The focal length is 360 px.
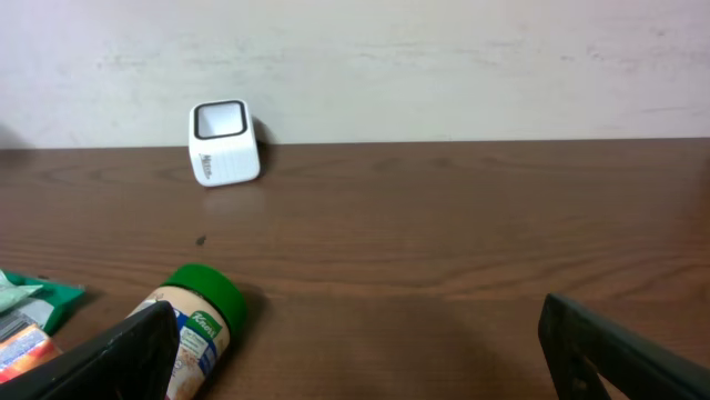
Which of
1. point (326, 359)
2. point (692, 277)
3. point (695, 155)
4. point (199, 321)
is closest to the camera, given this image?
point (199, 321)

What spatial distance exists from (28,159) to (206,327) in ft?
2.017

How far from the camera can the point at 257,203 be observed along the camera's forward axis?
0.455m

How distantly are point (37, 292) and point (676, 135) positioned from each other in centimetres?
84.1

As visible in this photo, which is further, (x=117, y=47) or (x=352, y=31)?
(x=117, y=47)

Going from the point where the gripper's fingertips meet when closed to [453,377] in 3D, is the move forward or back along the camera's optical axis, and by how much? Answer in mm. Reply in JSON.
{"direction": "forward", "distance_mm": 154}

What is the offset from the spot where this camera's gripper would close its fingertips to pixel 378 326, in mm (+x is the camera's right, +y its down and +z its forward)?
(22, 67, 193)

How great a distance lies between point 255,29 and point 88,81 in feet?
0.988

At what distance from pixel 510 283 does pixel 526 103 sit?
0.345 meters

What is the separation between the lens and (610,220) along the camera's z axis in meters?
0.391

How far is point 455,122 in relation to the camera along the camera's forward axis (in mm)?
575

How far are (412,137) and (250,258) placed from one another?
1.127 feet

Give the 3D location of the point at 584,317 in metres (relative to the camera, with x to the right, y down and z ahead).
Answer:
(0.051, 0.026, 0.078)

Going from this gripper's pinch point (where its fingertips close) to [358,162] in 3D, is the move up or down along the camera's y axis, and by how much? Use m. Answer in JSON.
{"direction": "up", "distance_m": 0.088}

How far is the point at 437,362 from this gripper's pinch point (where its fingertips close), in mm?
194

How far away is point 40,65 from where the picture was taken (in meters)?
0.574

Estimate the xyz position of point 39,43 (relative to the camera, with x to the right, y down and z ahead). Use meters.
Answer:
(-0.488, -0.241, 0.558)

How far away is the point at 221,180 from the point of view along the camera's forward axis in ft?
1.616

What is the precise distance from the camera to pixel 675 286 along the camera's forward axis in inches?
12.13

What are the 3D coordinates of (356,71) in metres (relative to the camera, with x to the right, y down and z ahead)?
(0.007, -0.192, 0.545)

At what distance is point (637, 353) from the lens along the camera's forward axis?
2.52 inches

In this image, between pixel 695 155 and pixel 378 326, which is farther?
pixel 695 155

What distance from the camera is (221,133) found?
0.495 m

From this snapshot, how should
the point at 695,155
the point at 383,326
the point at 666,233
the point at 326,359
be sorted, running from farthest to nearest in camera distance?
1. the point at 695,155
2. the point at 666,233
3. the point at 383,326
4. the point at 326,359

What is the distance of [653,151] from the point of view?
526 mm

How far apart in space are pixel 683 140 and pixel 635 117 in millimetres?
86

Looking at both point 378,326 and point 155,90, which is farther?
point 155,90
